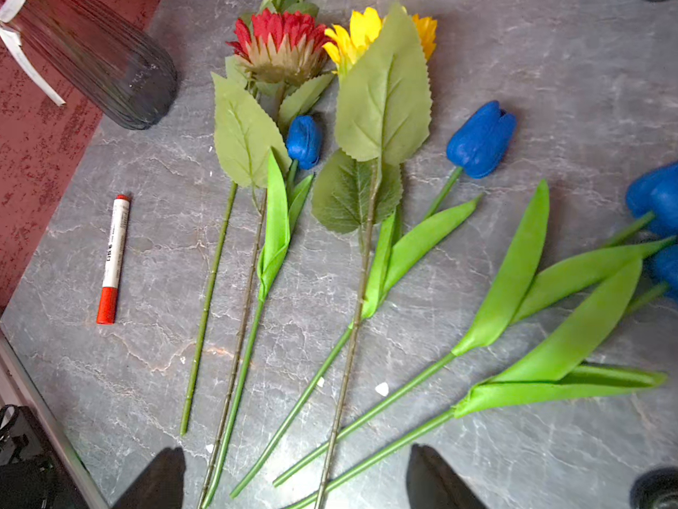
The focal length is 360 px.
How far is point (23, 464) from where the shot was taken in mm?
323

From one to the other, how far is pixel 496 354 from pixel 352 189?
0.148 metres

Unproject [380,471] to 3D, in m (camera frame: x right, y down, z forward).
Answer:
(0.026, 0.138, 0.248)

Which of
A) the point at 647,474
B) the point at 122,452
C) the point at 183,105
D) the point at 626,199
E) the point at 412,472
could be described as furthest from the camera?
the point at 183,105

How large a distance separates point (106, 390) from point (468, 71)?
441 millimetres

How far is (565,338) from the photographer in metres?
0.217

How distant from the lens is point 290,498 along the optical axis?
262mm

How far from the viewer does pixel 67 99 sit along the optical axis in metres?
0.497

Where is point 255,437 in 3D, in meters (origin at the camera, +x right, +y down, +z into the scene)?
(-0.069, 0.139, 0.284)

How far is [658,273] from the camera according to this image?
0.209m

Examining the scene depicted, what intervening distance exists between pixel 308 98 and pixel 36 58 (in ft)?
0.933

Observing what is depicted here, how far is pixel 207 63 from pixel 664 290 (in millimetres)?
454

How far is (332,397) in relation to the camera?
10.71 inches

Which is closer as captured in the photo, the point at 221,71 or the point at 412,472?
the point at 412,472

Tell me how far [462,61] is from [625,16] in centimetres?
9.8

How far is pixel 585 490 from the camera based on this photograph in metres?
0.214

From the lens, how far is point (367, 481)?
249 millimetres

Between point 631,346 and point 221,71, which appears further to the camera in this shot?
point 221,71

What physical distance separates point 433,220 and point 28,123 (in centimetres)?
56.5

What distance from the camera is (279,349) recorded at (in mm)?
296

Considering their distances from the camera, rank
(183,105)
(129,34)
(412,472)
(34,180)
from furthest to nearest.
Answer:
(34,180) > (183,105) > (129,34) > (412,472)

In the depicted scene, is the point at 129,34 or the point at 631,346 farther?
the point at 129,34

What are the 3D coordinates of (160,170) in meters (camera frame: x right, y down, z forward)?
(-0.214, -0.093, 0.407)
